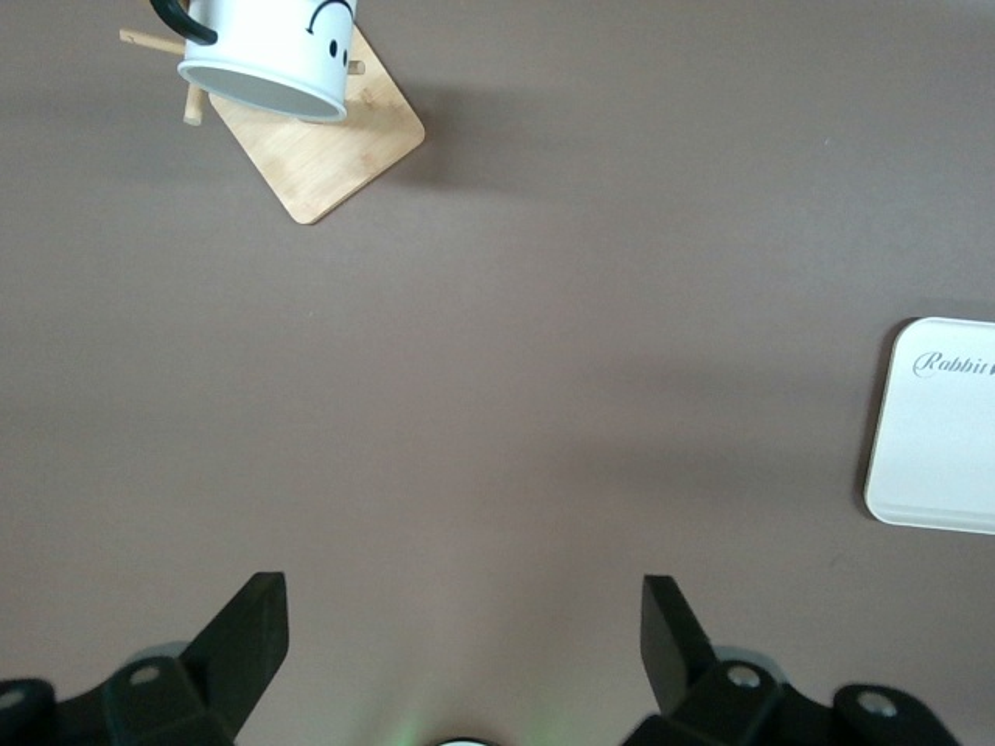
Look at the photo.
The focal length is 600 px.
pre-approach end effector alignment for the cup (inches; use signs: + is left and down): [4.4, -8.8]
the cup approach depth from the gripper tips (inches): 7.0
